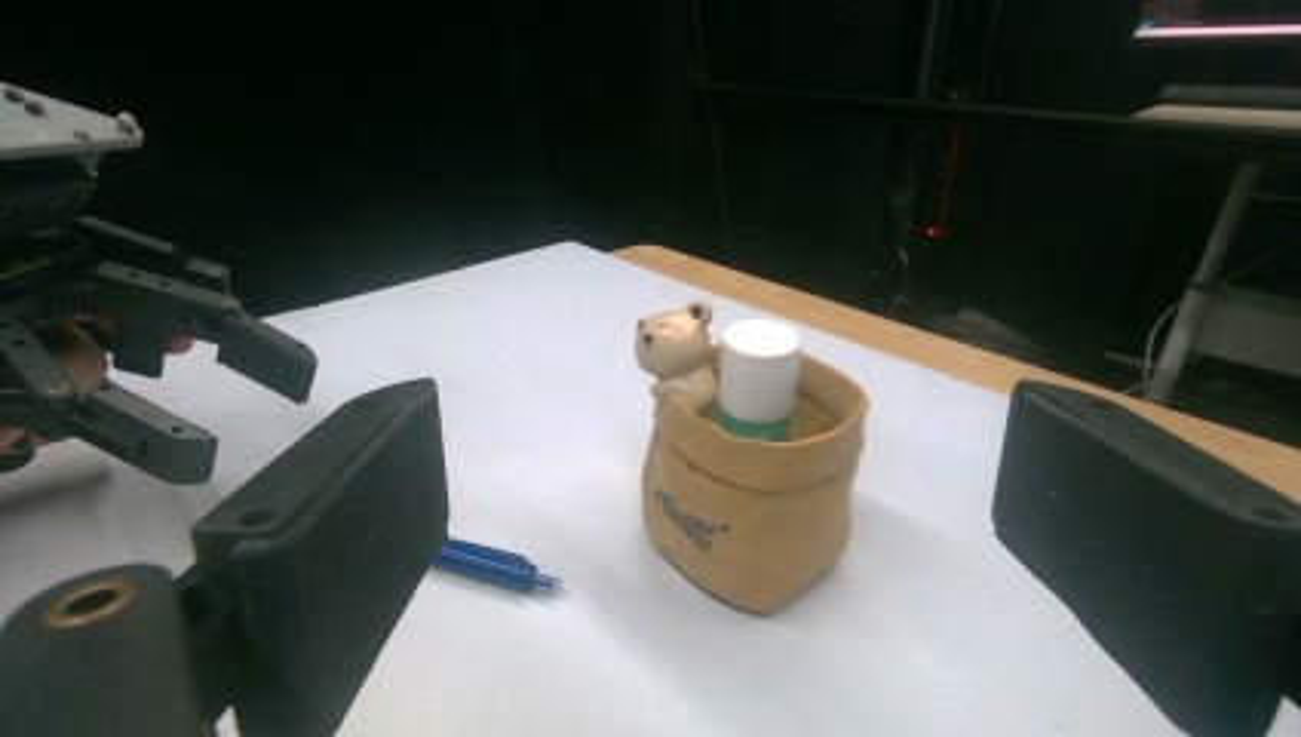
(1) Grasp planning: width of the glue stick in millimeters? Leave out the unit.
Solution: 23
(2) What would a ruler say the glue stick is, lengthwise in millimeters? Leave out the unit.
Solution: 38
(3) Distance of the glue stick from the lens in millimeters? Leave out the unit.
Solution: 213
